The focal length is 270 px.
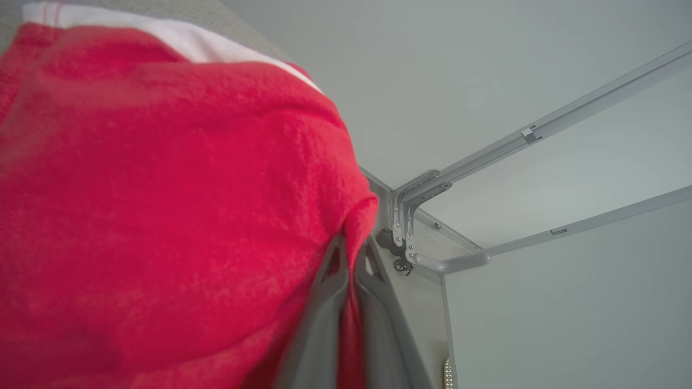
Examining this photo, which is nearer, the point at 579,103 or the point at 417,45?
the point at 417,45

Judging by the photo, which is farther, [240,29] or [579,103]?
[579,103]

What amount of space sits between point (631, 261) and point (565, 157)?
1.086 feet

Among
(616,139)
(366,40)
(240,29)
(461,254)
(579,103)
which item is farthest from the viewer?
(461,254)

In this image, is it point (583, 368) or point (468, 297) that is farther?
point (468, 297)

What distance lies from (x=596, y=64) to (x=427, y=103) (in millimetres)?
346

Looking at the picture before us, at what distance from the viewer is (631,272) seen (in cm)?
55.9

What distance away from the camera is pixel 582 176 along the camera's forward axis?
81.9 cm

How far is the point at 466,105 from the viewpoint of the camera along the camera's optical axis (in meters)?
0.64

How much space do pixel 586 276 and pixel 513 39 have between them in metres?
0.56

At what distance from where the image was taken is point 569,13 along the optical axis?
1.502 ft

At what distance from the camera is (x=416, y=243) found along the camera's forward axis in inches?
39.75

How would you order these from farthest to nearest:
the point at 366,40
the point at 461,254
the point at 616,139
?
the point at 461,254
the point at 616,139
the point at 366,40

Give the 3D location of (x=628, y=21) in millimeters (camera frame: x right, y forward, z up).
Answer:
(523, 455, 362)

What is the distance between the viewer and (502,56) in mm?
534

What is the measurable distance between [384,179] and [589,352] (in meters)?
0.67

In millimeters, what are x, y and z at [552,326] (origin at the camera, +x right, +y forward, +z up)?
(506, 639, -270)

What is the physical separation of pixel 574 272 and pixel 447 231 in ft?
1.78

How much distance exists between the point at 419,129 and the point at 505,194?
0.45 metres

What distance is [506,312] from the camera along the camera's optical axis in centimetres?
72.6

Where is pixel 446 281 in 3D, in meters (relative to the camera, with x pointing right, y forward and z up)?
(0.332, 0.886, -0.217)

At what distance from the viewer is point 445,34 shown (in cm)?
50.6

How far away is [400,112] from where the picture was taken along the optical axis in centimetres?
66.2
